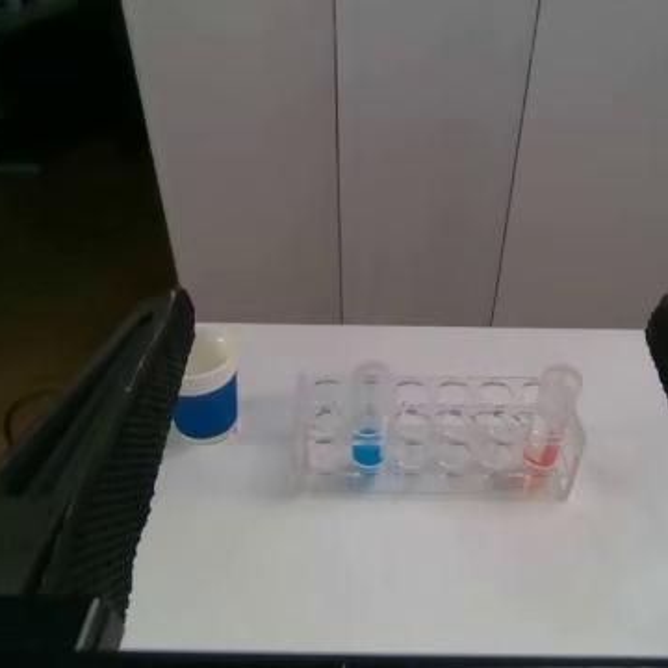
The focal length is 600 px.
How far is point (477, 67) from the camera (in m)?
1.210
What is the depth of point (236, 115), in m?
1.178
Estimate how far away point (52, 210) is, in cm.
273.1
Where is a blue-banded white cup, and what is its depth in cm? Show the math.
Location: (208, 405)
Edges: (205, 325), (205, 442)
Apparent size = 442 − 325 = 117 px
Actual size ≈ 10.8 cm
Distance from the camera = focal length × actual size ÷ apparent size = 600 × 10.8 ÷ 117 = 55.4 cm
